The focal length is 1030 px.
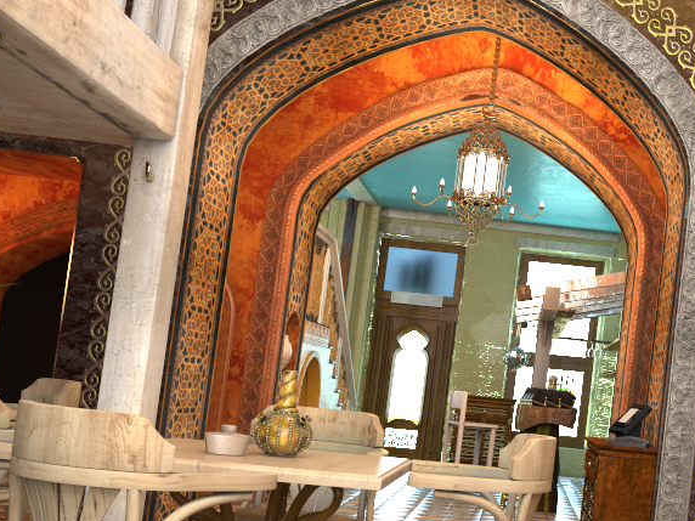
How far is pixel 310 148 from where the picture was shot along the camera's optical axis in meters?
11.2

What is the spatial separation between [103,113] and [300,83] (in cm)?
371

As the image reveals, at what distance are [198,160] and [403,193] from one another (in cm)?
946

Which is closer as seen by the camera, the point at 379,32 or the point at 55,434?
the point at 55,434

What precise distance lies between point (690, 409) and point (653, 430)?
614 mm

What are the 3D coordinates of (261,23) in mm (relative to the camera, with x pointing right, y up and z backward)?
(-596, 1687, -7990)

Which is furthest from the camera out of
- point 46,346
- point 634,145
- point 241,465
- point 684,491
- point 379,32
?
point 46,346

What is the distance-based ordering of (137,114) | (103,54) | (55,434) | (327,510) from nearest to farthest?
(55,434)
(327,510)
(103,54)
(137,114)

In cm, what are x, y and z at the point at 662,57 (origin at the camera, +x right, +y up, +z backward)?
(227, 152, -749)

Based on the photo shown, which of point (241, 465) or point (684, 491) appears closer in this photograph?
point (241, 465)

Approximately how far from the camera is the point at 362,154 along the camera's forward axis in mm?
11608

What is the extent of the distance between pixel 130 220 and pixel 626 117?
14.5 ft

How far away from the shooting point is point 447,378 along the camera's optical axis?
1855 cm

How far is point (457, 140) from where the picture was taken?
43.3 feet

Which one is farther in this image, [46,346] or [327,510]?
[46,346]

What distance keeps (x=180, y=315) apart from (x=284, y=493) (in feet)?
12.2

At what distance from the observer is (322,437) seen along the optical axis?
17.6 feet

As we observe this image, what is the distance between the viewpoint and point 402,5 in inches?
323

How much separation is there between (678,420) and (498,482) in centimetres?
378

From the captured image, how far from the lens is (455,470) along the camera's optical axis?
4.47m

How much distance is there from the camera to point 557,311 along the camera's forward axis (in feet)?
38.0

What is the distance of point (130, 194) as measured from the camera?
5.81 meters

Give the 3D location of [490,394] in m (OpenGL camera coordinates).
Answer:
(2.52, -2.36, -18.27)
